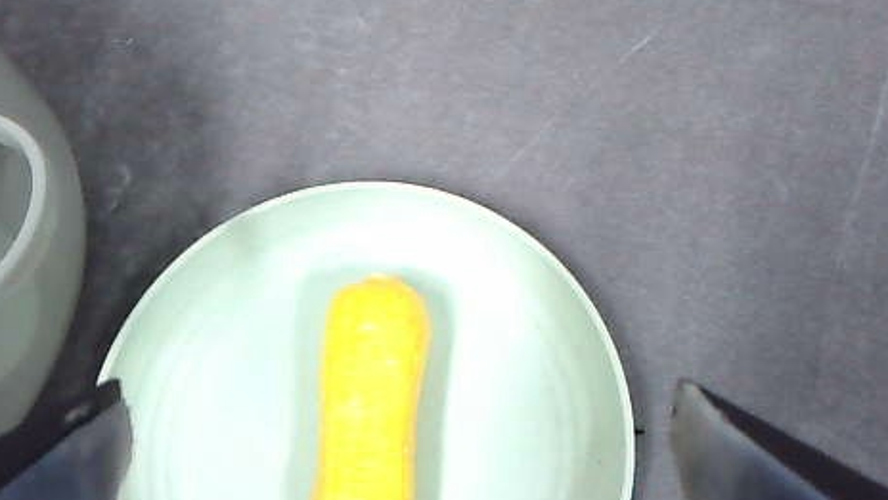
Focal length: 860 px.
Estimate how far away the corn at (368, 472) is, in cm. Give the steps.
True size ≈ 3.4 cm
Edges: (316, 468), (413, 477)
Size in the image = √((413 − 316)² + (477 − 468)²) = 97 px
Depth = focal length × true size ÷ size in the image = 860 × 3.4 ÷ 97 = 30.1 cm
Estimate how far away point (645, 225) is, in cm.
36.6
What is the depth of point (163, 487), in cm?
33.0
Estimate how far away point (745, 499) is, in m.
0.109
